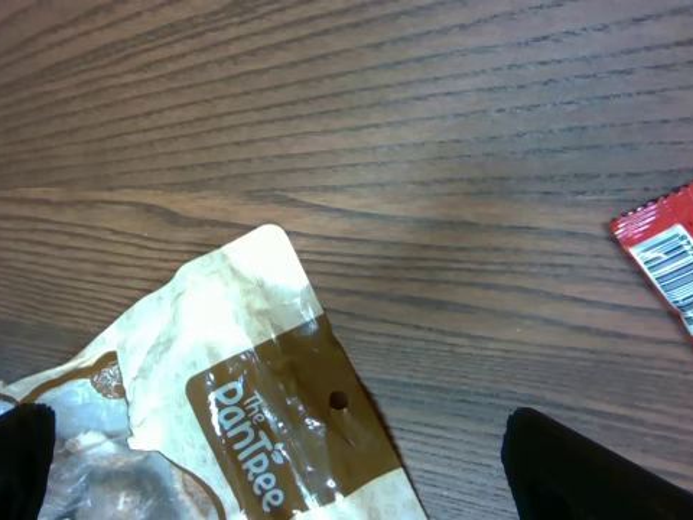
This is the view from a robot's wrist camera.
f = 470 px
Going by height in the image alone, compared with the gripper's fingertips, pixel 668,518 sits lower.
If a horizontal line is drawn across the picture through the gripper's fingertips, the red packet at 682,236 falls above it.
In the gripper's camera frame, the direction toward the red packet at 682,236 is up.
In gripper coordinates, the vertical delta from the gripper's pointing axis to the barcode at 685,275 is 0.5 centimeters up.
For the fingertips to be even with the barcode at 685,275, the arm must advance 6.1 centimeters.
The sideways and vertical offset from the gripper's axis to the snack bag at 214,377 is 2.8 centimeters left and 5.5 centimeters down.
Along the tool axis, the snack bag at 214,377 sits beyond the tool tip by 8.4 centimeters.
